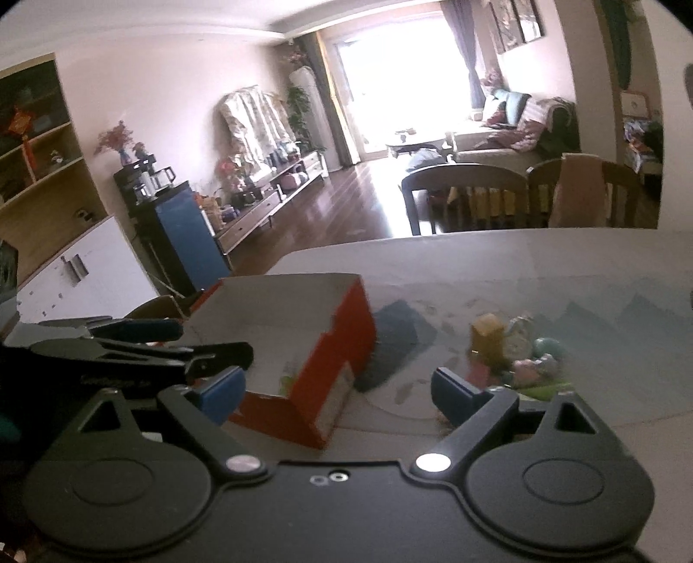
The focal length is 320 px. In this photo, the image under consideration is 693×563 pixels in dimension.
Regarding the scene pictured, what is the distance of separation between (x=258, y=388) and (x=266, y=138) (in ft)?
12.44

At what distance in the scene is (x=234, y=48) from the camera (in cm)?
296.5

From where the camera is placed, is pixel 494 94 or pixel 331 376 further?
pixel 494 94

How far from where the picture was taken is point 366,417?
0.37 m

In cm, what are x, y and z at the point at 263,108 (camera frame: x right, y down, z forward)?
(-95.0, -234.7, 345.8)

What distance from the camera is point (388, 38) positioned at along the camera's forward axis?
354.6cm

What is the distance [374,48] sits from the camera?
146.03 inches

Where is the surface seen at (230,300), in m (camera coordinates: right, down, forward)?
(-0.201, 0.007, 0.572)

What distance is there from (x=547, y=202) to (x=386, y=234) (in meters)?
1.64

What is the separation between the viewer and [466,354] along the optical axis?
15.63 inches

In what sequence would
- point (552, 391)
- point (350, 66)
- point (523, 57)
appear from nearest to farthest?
point (552, 391), point (523, 57), point (350, 66)

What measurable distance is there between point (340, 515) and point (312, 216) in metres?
3.45

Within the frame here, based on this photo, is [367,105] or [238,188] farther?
[367,105]

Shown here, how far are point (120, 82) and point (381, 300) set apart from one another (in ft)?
9.46

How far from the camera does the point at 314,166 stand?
13.914 feet

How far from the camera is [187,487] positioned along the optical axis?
46 mm

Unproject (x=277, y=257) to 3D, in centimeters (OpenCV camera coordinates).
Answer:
(-54.5, -34.6, 277.7)

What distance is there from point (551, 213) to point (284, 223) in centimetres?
289.4

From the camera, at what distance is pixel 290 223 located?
337.6cm

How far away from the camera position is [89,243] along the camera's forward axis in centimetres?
149.7

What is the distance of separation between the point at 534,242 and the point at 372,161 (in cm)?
461.1

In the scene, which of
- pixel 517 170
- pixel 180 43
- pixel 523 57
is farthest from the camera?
pixel 180 43

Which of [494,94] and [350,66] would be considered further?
[350,66]
